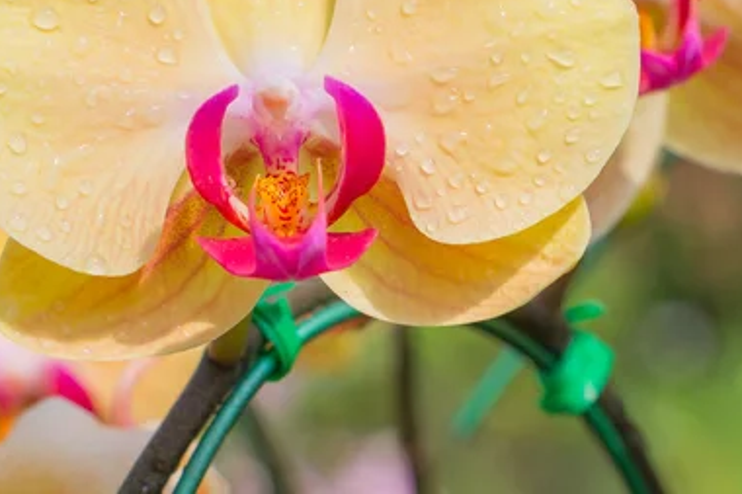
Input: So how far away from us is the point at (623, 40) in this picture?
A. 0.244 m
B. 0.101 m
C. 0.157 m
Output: A
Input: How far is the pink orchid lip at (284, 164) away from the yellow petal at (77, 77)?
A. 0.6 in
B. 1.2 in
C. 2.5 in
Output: B
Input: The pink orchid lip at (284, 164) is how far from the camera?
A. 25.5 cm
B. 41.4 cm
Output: A
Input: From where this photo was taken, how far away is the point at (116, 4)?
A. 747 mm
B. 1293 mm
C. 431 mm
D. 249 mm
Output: D
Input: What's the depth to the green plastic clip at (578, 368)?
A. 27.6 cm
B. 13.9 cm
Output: A
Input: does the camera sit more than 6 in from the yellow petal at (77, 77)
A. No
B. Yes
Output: B
